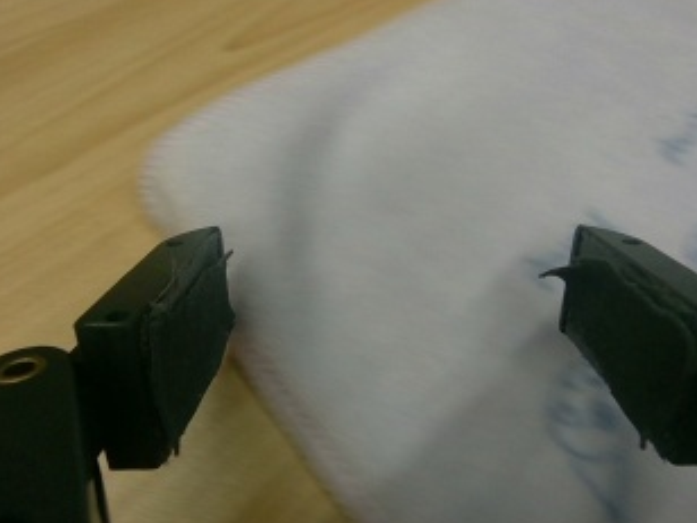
* **closer to viewer the point at x=130, y=442 vs the point at x=476, y=395:** the point at x=130, y=442
* **distance between the cloth at x=471, y=220 and the point at x=379, y=404:** 5.1 centimetres
* **straight-line distance the point at x=55, y=98 to the point at x=465, y=392:** 13.7 centimetres
